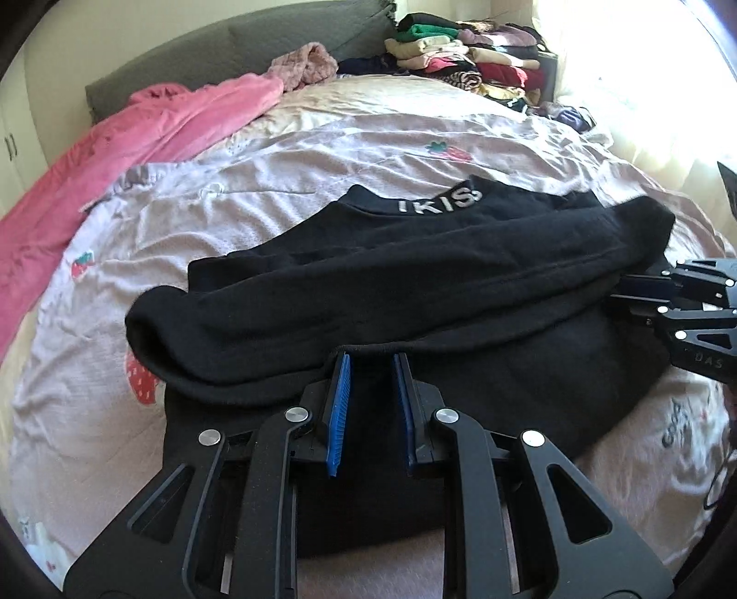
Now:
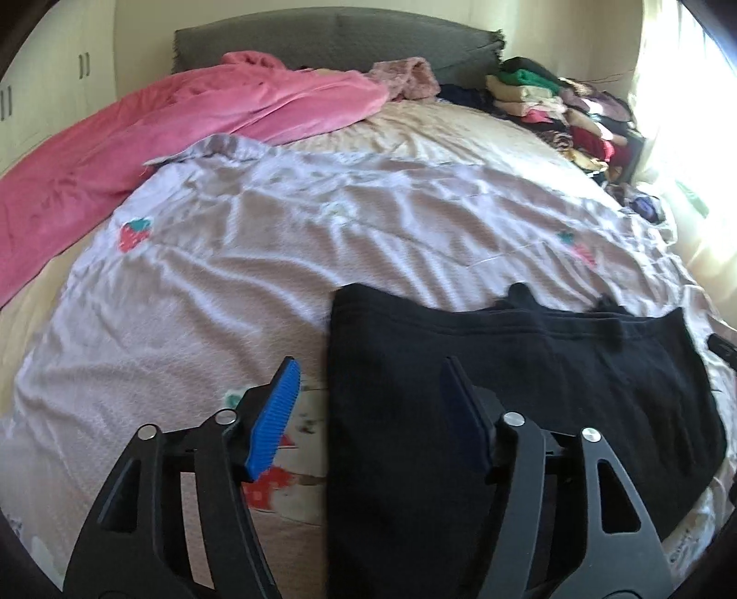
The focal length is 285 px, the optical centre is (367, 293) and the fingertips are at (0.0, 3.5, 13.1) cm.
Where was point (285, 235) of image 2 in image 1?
[175, 220]
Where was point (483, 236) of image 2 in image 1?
[332, 166]
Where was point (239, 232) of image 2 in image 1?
[147, 231]
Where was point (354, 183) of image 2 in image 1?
[230, 165]
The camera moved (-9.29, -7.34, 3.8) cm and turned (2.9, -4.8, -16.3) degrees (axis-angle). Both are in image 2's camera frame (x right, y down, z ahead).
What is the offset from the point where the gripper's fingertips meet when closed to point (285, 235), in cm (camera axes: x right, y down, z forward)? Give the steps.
Same point in image 1: (175, 220)
Lens distortion: too large to triangulate
Estimated depth ≈ 24.8 cm
Right of the camera ≈ -7.5 cm
Down from the camera ≈ -5.3 cm
From the fingertips = (right, down, depth) - fingertips = (-7.5, -5.3, 24.8) - (0.0, 3.5, 13.1) = (-7.5, -8.8, 11.7) cm
Between the fingers? no
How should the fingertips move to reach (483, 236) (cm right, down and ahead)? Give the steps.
Same point in image 1: (332, 166)
Lens distortion: too large to triangulate
Estimated depth ≈ 27.1 cm
Right of the camera ≈ 11.9 cm
Down from the camera ≈ -5.9 cm
From the fingertips = (right, down, depth) - fingertips = (11.9, -5.9, 27.1) - (0.0, 3.5, 13.1) = (11.9, -9.4, 14.0) cm
Between the fingers? no
